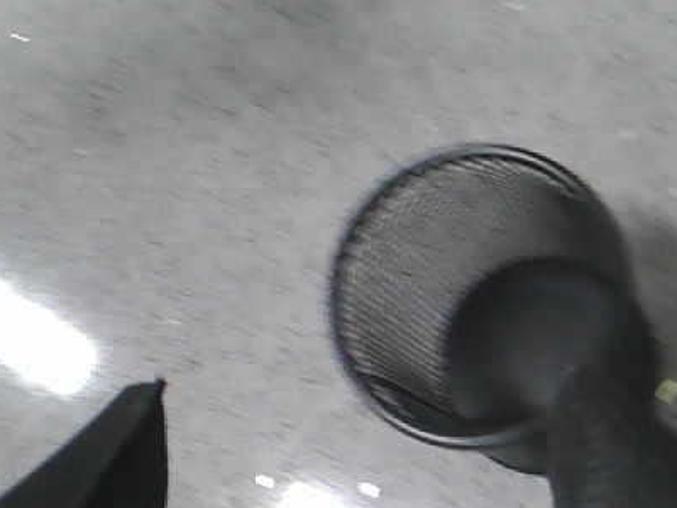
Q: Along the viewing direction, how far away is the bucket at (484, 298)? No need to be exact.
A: 32 centimetres
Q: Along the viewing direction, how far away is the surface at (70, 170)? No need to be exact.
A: 46 centimetres
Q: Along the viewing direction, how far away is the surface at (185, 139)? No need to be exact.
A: 43 centimetres
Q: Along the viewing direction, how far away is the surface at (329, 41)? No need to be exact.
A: 41 centimetres
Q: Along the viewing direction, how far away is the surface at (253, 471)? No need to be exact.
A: 35 centimetres
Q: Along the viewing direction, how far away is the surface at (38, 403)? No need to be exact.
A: 41 centimetres
